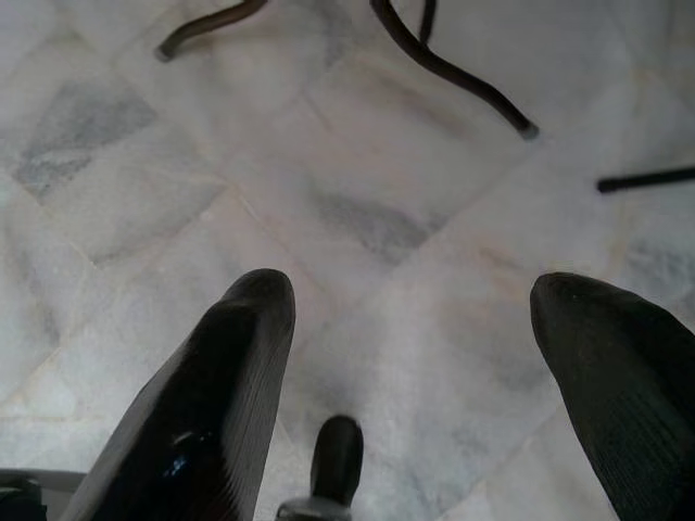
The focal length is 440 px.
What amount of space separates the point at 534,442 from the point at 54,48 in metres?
1.064

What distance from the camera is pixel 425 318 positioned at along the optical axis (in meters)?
0.666

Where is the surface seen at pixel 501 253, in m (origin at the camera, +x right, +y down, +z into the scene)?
(0.237, -0.008, 0.675)

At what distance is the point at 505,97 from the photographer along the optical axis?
0.761 meters

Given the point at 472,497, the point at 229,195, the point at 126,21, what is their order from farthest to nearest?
the point at 126,21 → the point at 229,195 → the point at 472,497

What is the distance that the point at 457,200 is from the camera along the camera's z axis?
0.691 metres

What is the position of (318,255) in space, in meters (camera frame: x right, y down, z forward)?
(-0.045, -0.004, 0.689)

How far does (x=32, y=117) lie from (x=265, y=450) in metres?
0.935

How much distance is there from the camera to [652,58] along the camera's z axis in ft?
2.743

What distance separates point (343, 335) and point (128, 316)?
1.126 feet

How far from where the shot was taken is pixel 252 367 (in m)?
0.066

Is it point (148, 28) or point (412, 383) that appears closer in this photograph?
point (412, 383)

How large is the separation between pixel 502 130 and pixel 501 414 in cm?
45.2

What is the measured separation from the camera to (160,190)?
72.4 centimetres

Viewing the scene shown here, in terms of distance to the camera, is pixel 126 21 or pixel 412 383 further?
pixel 126 21

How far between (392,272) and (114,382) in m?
0.464

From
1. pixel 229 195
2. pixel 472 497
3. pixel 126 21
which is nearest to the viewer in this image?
pixel 472 497

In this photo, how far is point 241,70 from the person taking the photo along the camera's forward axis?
0.771m

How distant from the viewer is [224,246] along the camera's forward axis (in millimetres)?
701

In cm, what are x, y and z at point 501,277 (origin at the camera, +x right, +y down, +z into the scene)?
(23.5, 2.9, 66.9)

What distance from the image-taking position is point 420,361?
2.152ft

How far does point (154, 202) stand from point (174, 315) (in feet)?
0.623
